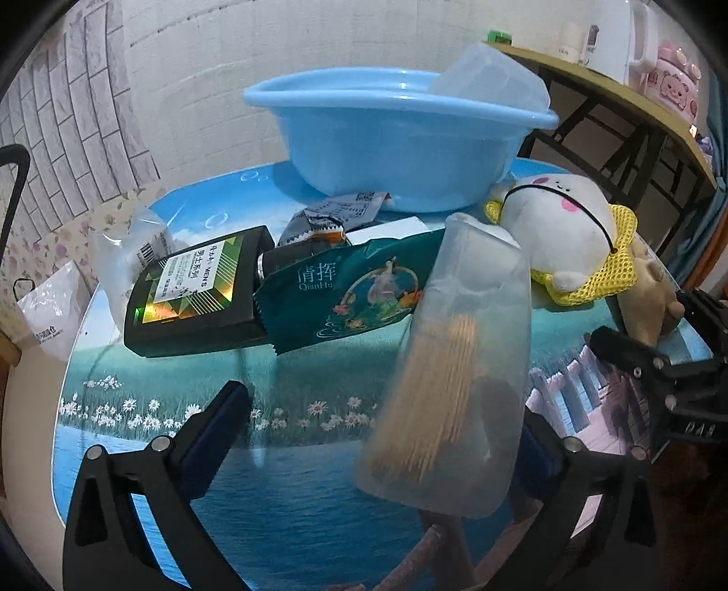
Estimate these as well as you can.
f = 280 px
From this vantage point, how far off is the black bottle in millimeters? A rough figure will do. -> 116 mm
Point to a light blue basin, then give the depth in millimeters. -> column 401, row 146, 134 mm
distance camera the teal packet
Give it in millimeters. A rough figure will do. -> 111 mm
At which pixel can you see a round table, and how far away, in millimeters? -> column 291, row 496, 88 mm
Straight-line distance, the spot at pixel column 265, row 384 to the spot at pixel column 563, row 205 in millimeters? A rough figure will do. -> 178 mm
